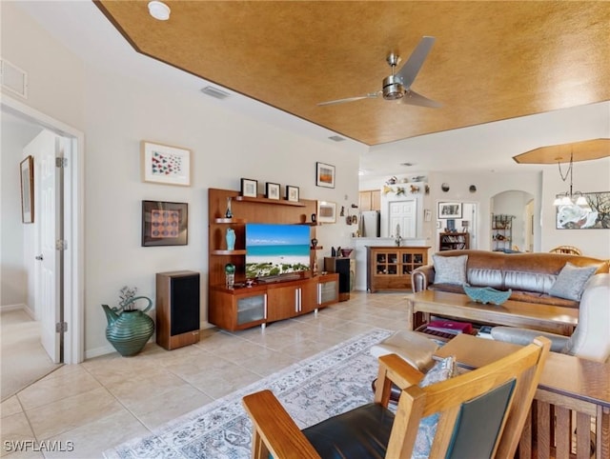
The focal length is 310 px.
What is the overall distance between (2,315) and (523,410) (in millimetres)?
5969

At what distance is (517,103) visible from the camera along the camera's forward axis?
376 centimetres

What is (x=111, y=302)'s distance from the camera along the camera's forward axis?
3.13 meters

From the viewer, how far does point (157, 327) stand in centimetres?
336

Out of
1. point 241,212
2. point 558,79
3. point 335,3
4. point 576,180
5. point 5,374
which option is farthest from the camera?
point 576,180

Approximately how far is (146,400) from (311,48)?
3016mm

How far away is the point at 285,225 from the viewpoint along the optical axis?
4.55 meters

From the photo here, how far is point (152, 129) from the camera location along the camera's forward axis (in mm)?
3418

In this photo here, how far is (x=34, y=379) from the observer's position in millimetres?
2537

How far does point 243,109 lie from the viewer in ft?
13.5

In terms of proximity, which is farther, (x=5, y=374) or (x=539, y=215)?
(x=539, y=215)

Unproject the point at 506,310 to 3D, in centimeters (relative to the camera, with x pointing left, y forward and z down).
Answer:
(-192, 300, 78)

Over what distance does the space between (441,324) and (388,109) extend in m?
2.67

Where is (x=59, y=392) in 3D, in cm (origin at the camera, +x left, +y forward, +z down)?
(183, 234, 122)

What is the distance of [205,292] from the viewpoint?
3.90 metres

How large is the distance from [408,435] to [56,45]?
353cm

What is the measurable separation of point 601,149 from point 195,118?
23.5ft

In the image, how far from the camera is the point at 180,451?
1.74 m

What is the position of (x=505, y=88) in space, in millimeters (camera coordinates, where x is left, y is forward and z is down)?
(-2149, 3371, -1516)

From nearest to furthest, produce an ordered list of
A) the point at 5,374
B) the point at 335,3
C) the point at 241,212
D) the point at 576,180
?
the point at 335,3, the point at 5,374, the point at 241,212, the point at 576,180

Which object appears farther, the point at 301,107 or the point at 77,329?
the point at 301,107

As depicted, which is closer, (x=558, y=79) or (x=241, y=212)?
(x=558, y=79)

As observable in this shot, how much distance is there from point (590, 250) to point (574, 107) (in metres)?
4.96
